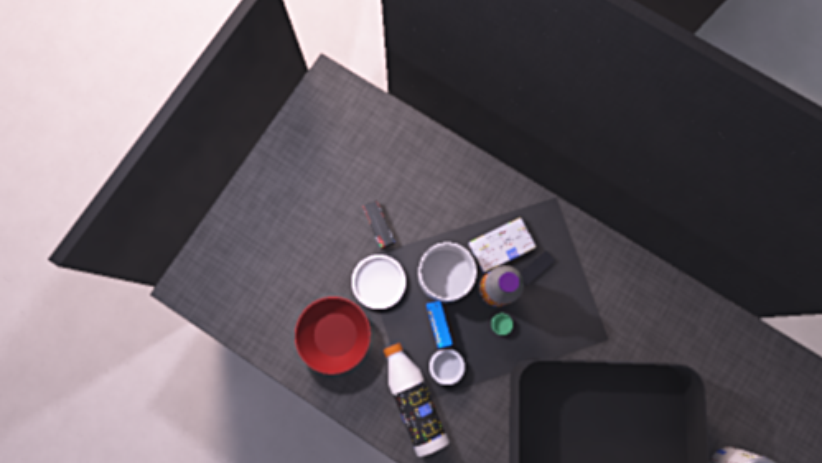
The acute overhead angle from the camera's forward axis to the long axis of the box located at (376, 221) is 26°.
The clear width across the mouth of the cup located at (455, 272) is 8.8 cm.
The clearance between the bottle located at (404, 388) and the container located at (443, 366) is 1.6 cm.
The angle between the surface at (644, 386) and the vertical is 90°.
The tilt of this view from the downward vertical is 9°.
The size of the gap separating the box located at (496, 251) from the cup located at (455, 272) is 1.5 cm.
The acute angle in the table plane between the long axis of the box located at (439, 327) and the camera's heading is 18°.
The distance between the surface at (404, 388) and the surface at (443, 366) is 8.8 cm.
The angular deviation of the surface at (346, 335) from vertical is 88°.
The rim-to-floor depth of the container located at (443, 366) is 2.1 cm.
